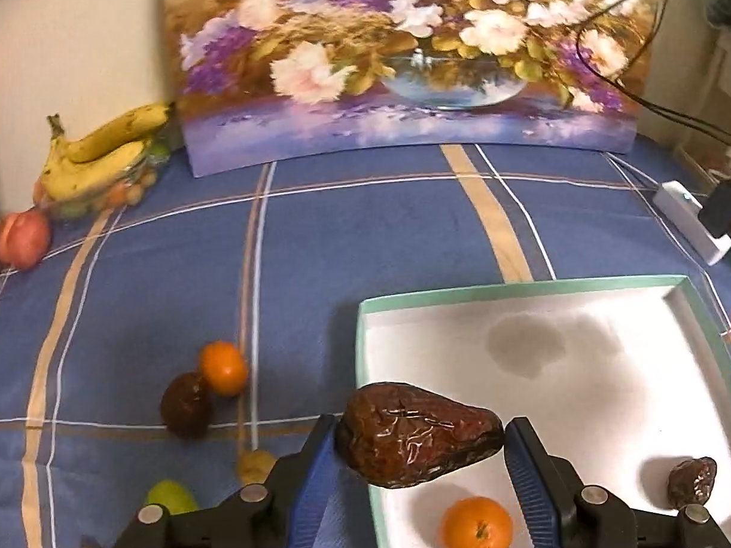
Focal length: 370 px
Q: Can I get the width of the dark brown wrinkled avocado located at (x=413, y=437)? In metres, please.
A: approximately 0.031 m
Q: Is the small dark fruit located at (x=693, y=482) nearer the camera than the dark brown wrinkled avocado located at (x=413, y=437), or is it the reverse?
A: the dark brown wrinkled avocado
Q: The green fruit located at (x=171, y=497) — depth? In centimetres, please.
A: approximately 15.2 cm
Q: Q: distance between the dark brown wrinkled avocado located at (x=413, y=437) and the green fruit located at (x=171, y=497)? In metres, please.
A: approximately 0.158 m
